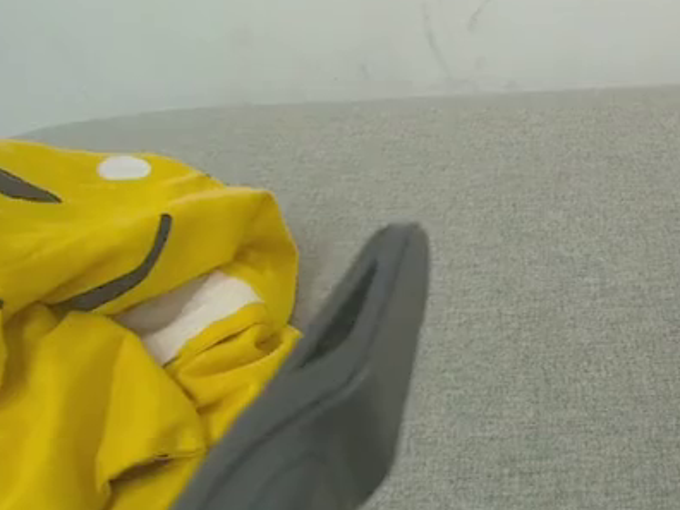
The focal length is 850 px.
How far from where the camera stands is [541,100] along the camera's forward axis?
468 millimetres

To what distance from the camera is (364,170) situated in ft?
1.458

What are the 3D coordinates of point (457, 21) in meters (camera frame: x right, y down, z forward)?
(0.081, -0.173, 0.635)

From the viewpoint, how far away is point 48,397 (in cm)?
29.0

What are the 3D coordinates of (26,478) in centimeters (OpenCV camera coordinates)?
(-8.0, 5.9, 28.0)

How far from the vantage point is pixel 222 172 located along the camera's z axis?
47.5 centimetres

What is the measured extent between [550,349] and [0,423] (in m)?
0.164

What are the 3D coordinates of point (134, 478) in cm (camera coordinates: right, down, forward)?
(-5.6, 6.4, 29.5)

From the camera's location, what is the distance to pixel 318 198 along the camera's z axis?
43.0 centimetres

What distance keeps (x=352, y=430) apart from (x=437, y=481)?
0.664 ft

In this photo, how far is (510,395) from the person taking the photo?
295mm

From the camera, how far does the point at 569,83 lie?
2.110 feet

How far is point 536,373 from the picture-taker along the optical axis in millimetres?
299

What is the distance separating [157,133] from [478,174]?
0.209 meters

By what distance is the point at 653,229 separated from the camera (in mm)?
345
